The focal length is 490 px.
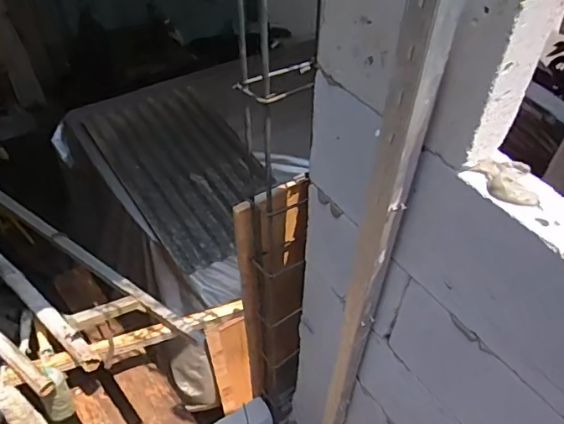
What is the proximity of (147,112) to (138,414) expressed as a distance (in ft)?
5.693

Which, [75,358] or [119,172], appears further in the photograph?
[119,172]

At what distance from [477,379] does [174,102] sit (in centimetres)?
247.5

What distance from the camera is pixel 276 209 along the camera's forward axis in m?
0.967

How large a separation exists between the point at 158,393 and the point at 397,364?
892mm

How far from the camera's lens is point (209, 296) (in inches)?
92.31

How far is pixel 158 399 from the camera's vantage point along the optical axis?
56.96 inches

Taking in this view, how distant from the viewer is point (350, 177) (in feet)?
2.314

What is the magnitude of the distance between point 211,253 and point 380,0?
5.675ft

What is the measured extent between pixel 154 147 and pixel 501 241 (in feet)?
7.700

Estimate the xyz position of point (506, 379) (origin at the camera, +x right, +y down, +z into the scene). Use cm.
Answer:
(28.6, 21.4, 59.0)

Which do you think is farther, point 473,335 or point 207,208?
point 207,208

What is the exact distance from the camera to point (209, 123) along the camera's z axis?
2793mm

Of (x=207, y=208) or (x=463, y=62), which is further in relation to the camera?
(x=207, y=208)

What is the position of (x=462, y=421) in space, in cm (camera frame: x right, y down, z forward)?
(28.0, 32.5, 72.2)

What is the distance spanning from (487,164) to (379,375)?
517 millimetres

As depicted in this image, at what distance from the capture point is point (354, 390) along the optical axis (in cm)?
101.5

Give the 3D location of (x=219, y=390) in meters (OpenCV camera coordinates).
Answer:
(-0.335, 0.977, 2.679)

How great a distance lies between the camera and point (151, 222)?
2224 mm

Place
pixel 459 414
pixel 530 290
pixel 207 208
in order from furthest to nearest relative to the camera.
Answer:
pixel 207 208 > pixel 459 414 > pixel 530 290

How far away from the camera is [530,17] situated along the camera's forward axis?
41.0 cm

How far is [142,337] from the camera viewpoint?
1404 mm

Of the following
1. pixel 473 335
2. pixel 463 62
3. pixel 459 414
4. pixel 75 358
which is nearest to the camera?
pixel 463 62
